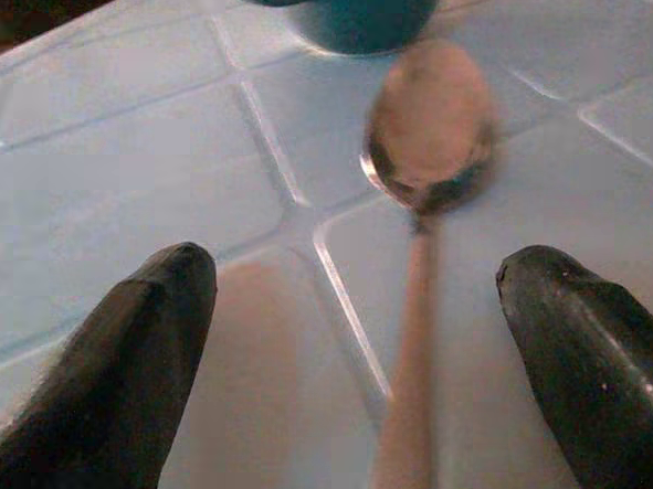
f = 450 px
### Guess how far the point at (74, 262) is from the lens.
It's roughly 13.2 cm from the lens.

### Which one is less deep in the scene, the point at (104, 144) or the point at (608, 294)?
The point at (608, 294) sits closer.

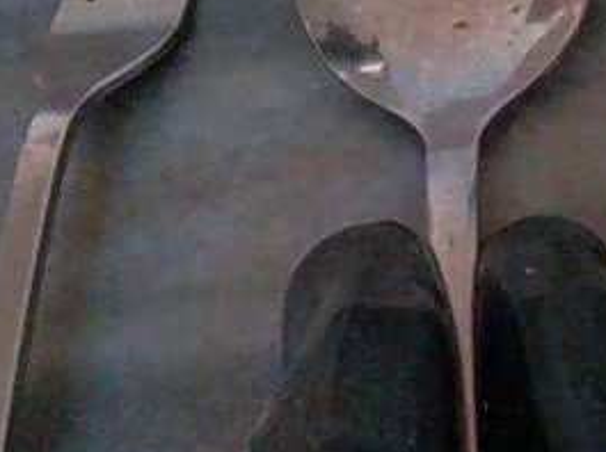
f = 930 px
### Guess how far the point at (190, 122) is from the lens.
It's roughly 12.0 cm from the lens.

### Which one is less deep in the scene, the point at (12, 90) or the point at (250, 215)?
The point at (250, 215) sits closer.

